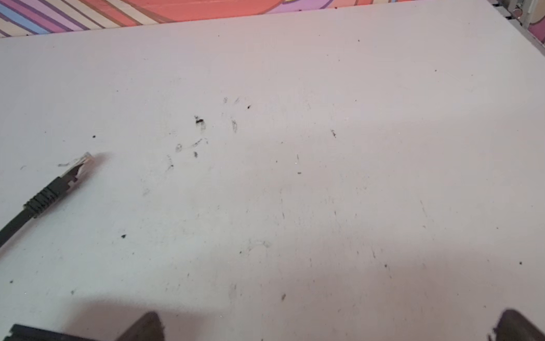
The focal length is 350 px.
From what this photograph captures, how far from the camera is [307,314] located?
0.18 metres

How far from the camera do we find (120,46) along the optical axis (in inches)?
14.02

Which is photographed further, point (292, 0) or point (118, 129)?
point (292, 0)

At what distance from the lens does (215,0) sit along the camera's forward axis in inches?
15.70

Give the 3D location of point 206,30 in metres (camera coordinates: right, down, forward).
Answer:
(-0.066, -0.135, 0.360)

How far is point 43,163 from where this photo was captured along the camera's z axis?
0.27m

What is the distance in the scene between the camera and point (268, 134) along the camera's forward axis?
25.6 centimetres

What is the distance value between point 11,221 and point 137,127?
3.53 inches

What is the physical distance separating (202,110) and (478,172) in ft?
0.67

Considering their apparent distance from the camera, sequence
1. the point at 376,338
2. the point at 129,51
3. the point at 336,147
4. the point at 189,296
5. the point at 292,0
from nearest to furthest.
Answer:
the point at 376,338 < the point at 189,296 < the point at 336,147 < the point at 129,51 < the point at 292,0

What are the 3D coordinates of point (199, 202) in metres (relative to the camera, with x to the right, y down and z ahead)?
(-0.043, 0.017, 0.227)

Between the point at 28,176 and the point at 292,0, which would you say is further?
the point at 292,0

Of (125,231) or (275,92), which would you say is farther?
(275,92)

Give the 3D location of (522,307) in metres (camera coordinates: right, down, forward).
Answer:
(0.122, 0.062, 0.160)

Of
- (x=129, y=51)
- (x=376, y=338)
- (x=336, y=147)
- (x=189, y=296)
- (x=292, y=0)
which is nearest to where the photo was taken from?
(x=376, y=338)

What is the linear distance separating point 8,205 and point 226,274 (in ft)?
0.49

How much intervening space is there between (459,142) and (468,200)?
47 millimetres

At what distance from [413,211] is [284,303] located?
87 millimetres

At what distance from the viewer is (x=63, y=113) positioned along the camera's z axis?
0.30m

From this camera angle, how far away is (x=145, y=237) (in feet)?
0.71

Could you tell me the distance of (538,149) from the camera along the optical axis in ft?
0.70

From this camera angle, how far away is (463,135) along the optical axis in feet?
0.75

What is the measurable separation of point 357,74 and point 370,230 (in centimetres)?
14.1
